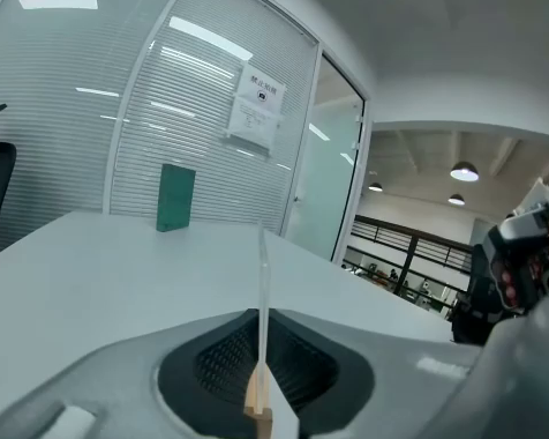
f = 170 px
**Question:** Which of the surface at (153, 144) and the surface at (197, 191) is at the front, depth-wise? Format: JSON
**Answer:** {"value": "surface at (153, 144)"}

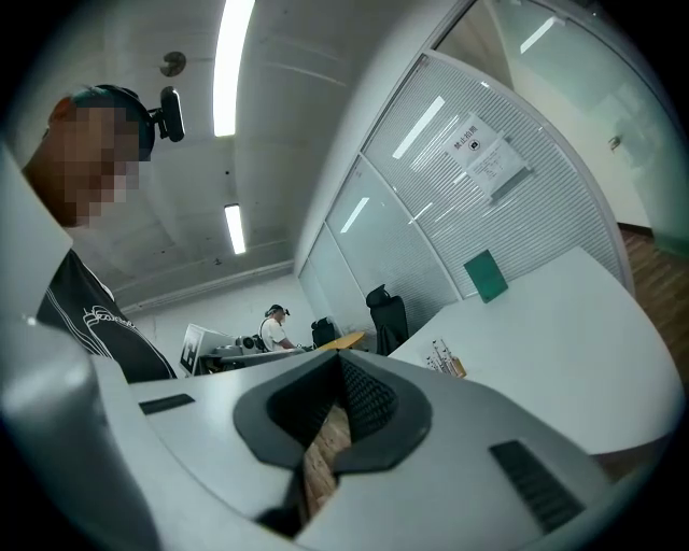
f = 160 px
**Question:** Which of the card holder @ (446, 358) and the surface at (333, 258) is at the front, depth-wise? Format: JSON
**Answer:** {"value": "card holder @ (446, 358)"}

